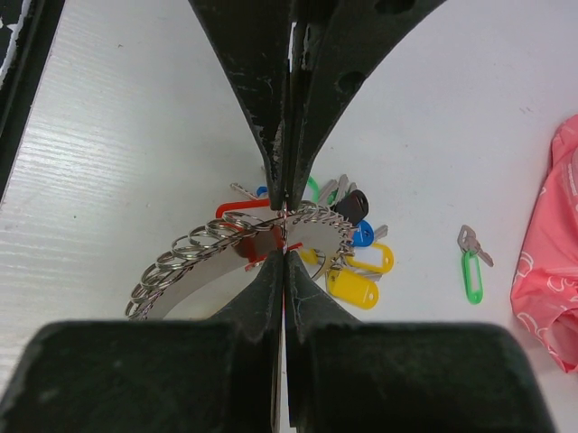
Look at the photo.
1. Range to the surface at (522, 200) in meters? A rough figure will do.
Close to 0.38 metres.
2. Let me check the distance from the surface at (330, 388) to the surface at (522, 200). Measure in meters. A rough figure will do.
About 0.43 metres.
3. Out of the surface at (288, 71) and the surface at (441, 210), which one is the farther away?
The surface at (441, 210) sits farther back.
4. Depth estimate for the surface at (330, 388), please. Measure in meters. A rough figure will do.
The surface at (330, 388) sits about 0.03 metres away.
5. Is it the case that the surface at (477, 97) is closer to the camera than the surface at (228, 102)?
No
